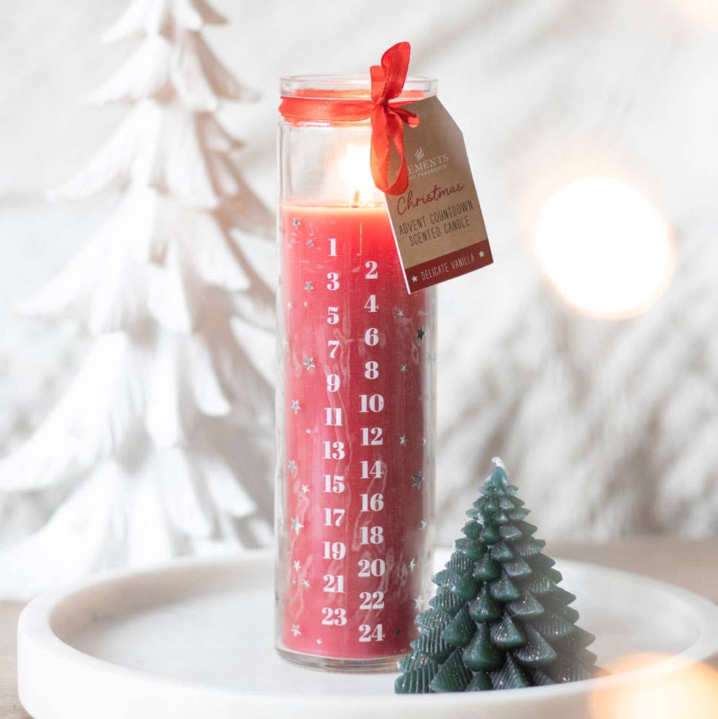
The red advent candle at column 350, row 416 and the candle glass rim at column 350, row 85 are 11.6cm apart.
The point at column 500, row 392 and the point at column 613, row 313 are 7.1cm apart.
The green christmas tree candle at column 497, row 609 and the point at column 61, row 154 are 41.7cm apart.
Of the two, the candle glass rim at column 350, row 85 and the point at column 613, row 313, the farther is the point at column 613, row 313.
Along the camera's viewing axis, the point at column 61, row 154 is 86.7cm out.
